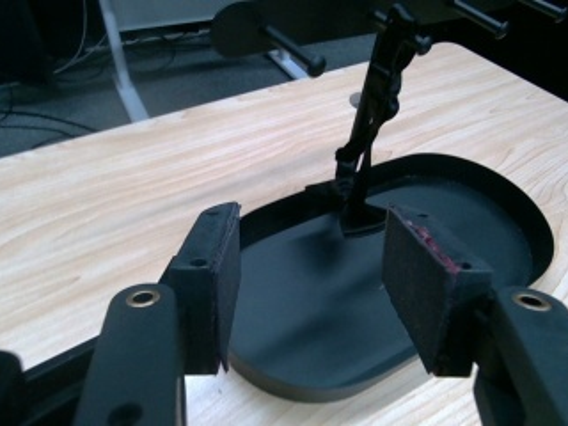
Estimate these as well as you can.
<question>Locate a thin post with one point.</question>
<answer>(368, 116)</answer>
